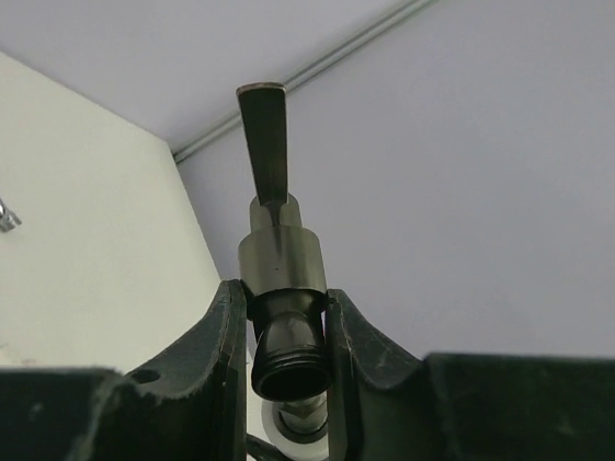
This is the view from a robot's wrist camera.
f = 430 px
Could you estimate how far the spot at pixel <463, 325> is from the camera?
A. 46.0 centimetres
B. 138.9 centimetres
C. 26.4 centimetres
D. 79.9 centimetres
D. 79.9 centimetres

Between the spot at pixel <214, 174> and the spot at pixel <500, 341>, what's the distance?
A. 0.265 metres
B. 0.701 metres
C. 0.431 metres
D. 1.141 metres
B. 0.701 metres

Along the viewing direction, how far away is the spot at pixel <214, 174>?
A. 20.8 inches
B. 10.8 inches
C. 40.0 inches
C. 40.0 inches

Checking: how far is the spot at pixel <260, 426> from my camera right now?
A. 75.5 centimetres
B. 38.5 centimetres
A. 75.5 centimetres

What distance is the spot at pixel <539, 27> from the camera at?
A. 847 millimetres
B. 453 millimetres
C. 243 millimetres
A. 847 millimetres

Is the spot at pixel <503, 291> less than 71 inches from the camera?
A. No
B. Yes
B. Yes

